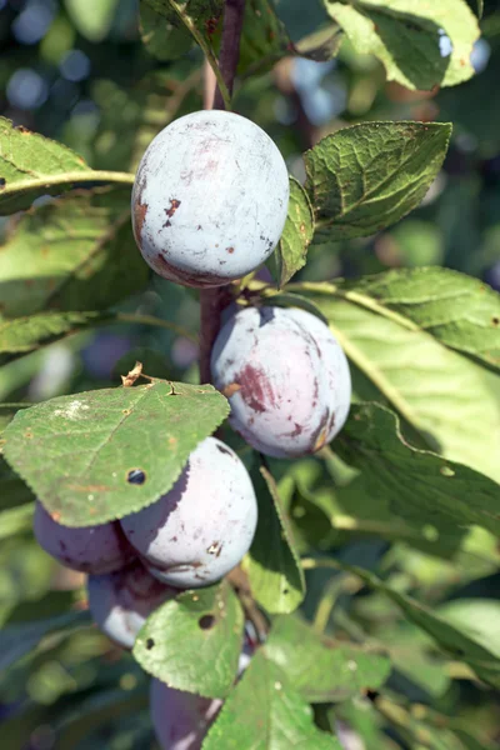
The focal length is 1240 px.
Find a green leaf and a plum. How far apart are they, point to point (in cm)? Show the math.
Green leaf: at (273, 553), depth ≈ 35.7 cm
Plum: at (209, 199), depth ≈ 28.5 cm
Offset in the image plane ≈ 9.3 cm
Depth offset = 35.7 - 28.5 = 7.2 cm
Total distance = sqrt(offset in the image plane^2 + depth offset^2) = sqrt(9.3^2 + 7.2^2) = 11.8 cm
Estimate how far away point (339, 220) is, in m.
0.33
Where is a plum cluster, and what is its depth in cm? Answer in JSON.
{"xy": [250, 366], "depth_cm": 32.1}
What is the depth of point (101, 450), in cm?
27.1
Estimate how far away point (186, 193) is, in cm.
28.5
